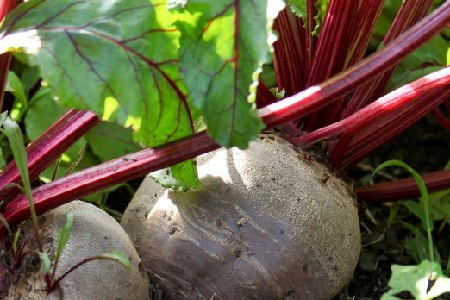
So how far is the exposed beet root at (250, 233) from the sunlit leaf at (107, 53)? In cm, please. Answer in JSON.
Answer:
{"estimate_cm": 11.9}
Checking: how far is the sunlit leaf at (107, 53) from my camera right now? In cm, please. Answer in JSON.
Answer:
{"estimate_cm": 52.8}
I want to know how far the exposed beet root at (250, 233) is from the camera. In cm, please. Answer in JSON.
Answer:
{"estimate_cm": 60.4}
